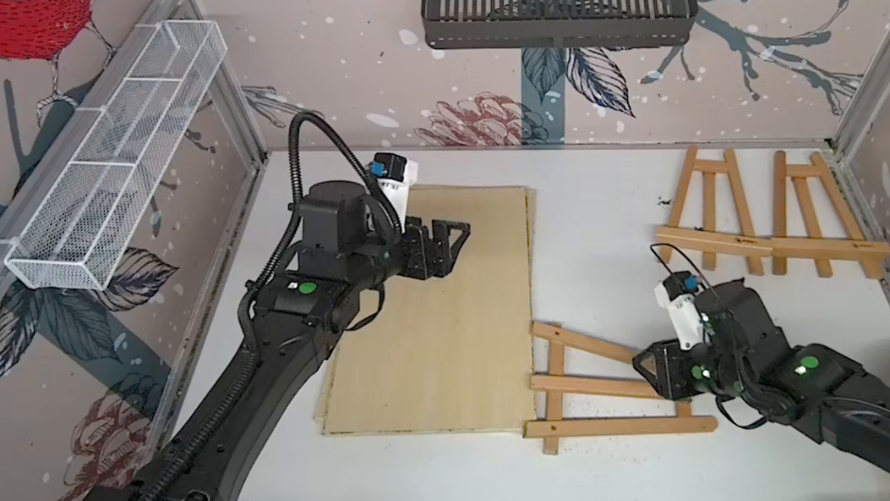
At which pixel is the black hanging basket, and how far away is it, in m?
(648, 2), 0.953 m
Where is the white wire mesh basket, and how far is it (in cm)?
(81, 228), 71.7 cm
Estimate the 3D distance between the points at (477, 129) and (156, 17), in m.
0.58
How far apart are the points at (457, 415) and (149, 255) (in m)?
0.54
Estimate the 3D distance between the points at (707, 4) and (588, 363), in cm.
62.6
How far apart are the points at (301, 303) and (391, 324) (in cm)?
39.6
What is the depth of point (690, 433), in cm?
87.1
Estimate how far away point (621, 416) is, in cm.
88.5
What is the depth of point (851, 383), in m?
0.57
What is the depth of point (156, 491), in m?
0.42
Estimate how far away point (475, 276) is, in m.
1.02
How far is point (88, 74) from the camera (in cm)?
82.0
